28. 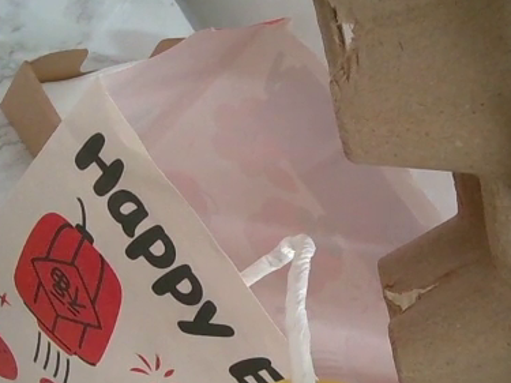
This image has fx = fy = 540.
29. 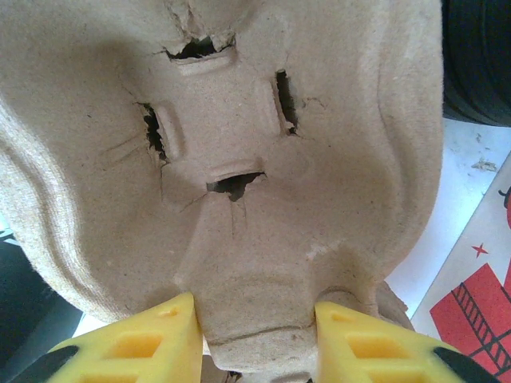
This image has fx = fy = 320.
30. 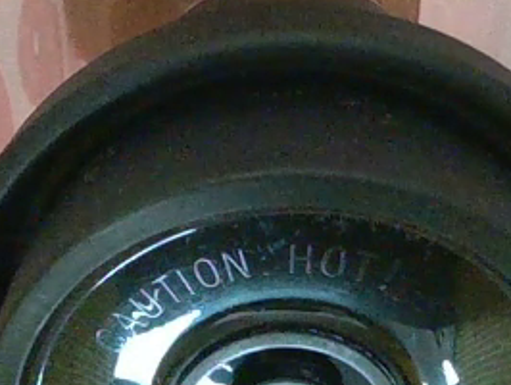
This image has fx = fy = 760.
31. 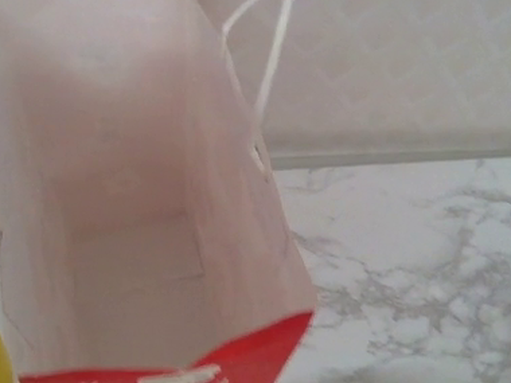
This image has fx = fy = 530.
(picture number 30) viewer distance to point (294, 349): 7.8cm
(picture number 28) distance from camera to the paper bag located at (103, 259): 16.7cm
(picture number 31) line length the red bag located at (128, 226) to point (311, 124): 21.0cm
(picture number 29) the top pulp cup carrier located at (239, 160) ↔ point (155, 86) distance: 3.5cm
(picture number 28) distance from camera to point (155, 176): 14.4cm
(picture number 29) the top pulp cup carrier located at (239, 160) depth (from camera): 10.8cm
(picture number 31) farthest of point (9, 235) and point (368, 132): point (368, 132)
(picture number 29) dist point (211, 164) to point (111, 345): 6.1cm
